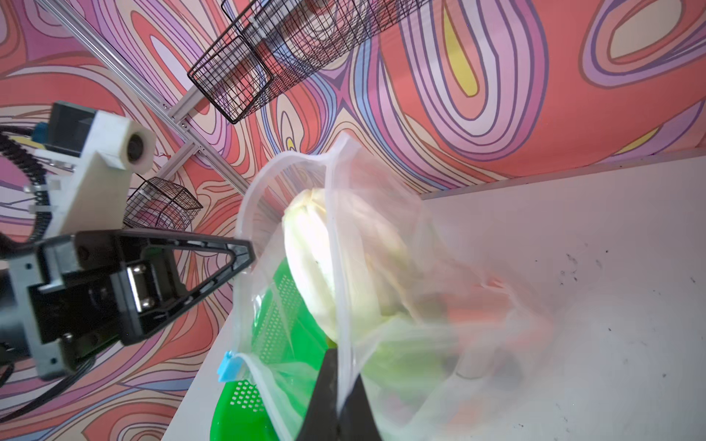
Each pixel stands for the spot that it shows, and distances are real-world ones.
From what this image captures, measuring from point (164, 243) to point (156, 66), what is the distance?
72.9cm

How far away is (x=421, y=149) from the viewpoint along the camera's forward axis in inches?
21.50

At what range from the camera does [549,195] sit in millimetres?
431

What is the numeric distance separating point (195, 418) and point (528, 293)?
0.741 meters

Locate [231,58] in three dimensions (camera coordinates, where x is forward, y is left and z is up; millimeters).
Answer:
(516, 224, 315)

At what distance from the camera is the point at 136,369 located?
0.648 m

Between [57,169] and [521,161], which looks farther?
[521,161]

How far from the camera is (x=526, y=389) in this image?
0.992 feet

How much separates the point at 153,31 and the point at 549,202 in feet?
2.945

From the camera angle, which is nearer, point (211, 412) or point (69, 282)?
point (69, 282)

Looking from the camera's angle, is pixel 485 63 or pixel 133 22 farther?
pixel 133 22

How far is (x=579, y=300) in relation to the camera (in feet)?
1.064

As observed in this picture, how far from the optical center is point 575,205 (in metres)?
0.397

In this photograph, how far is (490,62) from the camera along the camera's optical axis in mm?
391

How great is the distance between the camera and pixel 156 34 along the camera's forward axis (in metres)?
0.581

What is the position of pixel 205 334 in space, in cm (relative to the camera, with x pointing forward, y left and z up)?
(77.5, 41.7, -33.8)

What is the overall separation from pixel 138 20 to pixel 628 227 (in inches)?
39.30

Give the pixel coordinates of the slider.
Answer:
[228,366]
